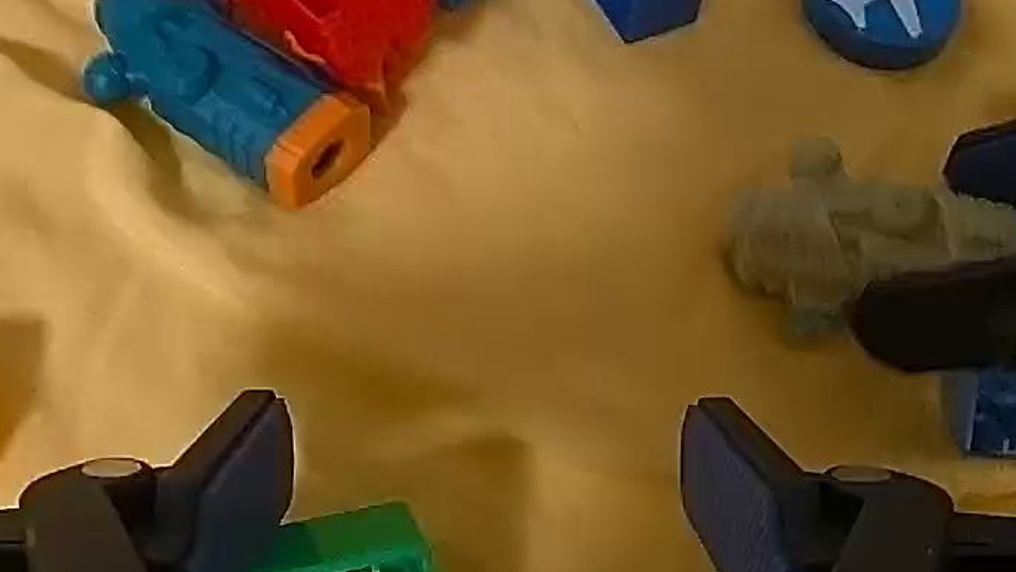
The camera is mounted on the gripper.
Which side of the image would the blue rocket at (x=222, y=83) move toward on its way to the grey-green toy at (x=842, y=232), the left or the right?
Right.
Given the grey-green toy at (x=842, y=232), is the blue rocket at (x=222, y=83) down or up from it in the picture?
Up.
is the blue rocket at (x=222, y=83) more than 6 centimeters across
No.
